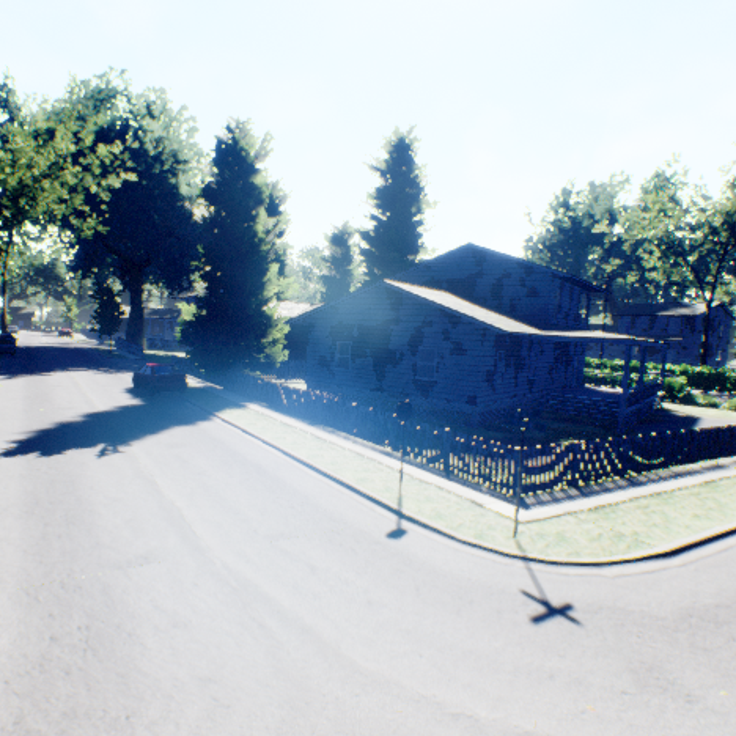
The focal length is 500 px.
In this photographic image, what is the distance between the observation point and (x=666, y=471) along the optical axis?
17340 millimetres

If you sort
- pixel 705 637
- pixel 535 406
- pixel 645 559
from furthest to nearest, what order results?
1. pixel 535 406
2. pixel 645 559
3. pixel 705 637

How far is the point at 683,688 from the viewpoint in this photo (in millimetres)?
6471

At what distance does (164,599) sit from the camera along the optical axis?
7123 mm

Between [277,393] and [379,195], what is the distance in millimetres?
35538

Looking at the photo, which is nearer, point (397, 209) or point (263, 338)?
point (263, 338)

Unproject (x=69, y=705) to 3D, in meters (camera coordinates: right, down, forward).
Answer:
(-3.11, 3.49, 5.01)

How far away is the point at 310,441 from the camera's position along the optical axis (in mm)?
17731

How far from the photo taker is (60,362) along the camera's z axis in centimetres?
4131

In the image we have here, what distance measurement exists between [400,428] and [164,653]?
11709 millimetres

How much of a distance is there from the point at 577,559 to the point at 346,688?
5.67 m

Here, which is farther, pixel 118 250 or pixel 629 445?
pixel 118 250

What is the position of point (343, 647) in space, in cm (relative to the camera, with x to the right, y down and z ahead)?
(-35, 355, 649)

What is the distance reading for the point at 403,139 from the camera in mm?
52834

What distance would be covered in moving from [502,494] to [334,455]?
525cm

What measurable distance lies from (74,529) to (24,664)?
4.03 meters

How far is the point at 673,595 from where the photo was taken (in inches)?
348

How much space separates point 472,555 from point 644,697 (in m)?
3.64

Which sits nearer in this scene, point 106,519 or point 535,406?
point 106,519

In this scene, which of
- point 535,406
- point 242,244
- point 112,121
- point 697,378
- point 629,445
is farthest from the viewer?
point 697,378

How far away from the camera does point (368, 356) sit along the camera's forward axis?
26.3 m

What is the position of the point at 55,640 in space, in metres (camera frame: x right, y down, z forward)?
(-3.89, 3.37, 5.95)

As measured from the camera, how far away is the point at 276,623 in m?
6.83
